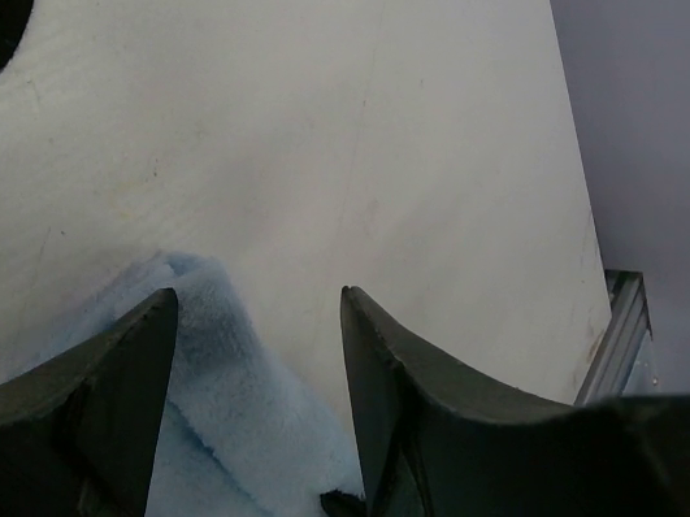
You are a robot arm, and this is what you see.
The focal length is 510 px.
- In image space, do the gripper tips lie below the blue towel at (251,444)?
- no
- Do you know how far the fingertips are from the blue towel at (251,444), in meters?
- about 0.068 meters
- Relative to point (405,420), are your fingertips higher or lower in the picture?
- higher
